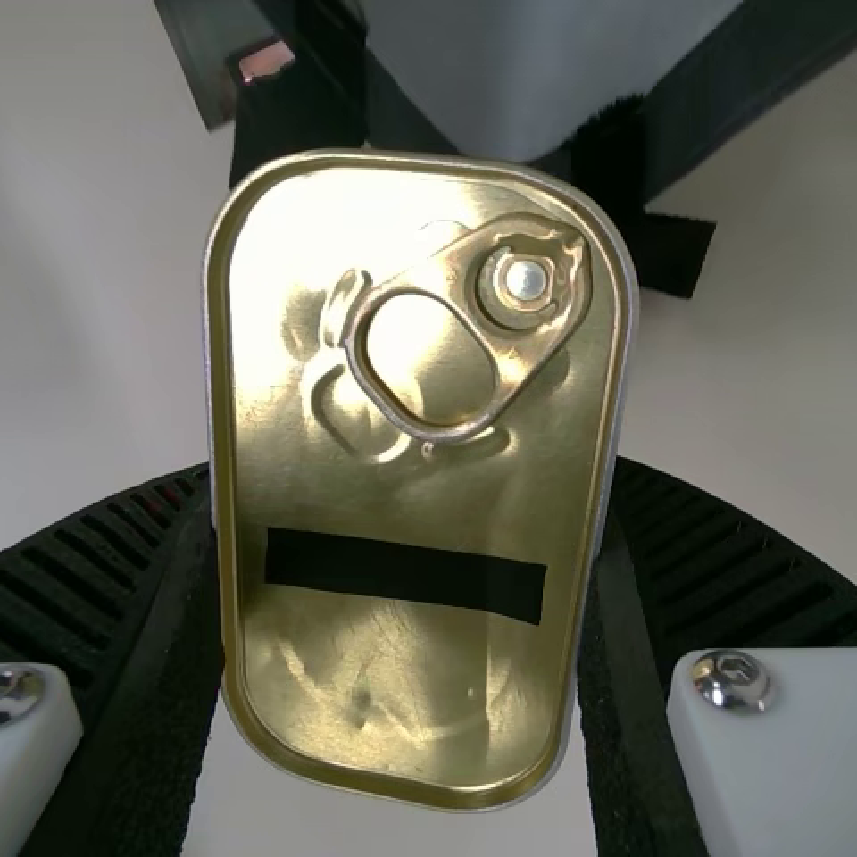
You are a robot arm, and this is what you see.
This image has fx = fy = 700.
Input: What would the tin measure tip to tip?
Output: Judging from the image, the tin is about 8.9 cm long.
Input: Could a parallel gripper set to 3 cm close around the tin?
Output: No.
